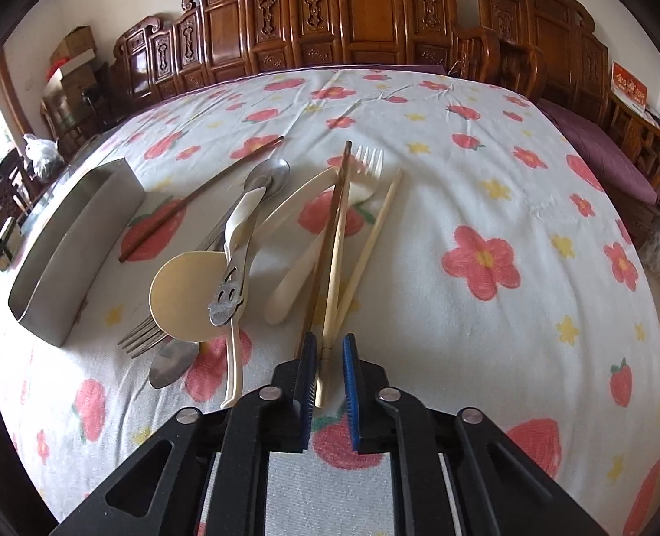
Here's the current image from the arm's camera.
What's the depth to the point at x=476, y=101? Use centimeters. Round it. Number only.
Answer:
32
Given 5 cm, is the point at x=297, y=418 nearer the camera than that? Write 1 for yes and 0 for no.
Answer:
0
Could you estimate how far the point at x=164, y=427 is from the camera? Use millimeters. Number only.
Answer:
56
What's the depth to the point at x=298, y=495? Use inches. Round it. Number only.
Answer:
4
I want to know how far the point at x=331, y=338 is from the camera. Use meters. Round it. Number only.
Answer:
0.13
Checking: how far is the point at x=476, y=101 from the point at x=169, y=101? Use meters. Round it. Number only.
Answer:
1.47
